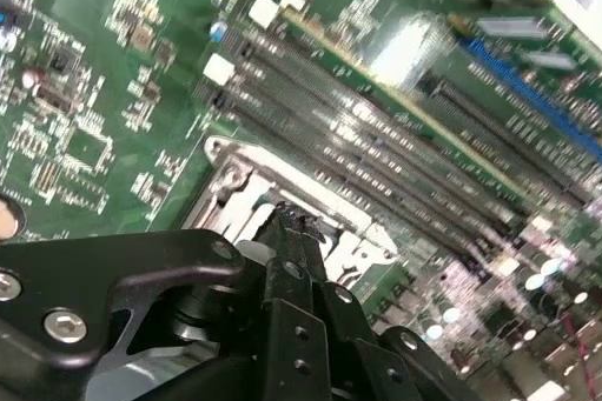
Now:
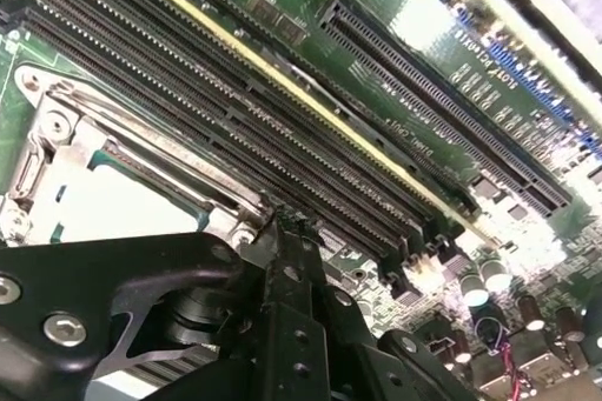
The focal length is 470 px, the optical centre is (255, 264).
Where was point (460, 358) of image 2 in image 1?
[527, 335]
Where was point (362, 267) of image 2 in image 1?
[446, 271]
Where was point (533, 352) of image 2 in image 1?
[582, 321]
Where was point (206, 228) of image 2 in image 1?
[336, 248]
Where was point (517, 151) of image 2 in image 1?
[556, 166]
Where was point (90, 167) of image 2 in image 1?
[254, 207]
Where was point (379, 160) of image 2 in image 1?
[463, 181]
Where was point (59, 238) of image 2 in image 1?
hidden
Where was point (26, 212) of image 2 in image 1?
hidden
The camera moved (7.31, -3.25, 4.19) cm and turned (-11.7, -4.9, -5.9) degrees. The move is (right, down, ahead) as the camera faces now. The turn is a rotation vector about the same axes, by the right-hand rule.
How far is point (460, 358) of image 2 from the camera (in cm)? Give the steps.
Same point in image 1: (527, 335)
Lens distortion: small
Without the rotation = (527, 335) rotated by (11.7, 4.9, 5.9) degrees = (574, 271)
Disparity in x = 574 − 460 = 114 px
Pixels from centre = 574 − 255 = 319 px
Depth = (focal length × move right − pixels from centre × move ahead) / disparity = (470 × 7.31 − 319 × 4.19) / 114 = (3435.7 − 1336.61) / 114 = 2099.09 / 114 = 18.4 cm
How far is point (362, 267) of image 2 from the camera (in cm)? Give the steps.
Same point in image 1: (446, 271)
Lens distortion: small
Without the rotation = (446, 271) rotated by (11.7, 4.9, 5.9) degrees = (501, 195)
Disparity in x = 501 − 362 = 139 px
Pixels from centre = 501 − 255 = 246 px
Depth = (focal length × move right − pixels from centre × move ahead) / disparity = (470 × 7.31 − 246 × 4.19) / 139 = (3435.7 − 1030.74) / 139 = 2404.96 / 139 = 17.3 cm
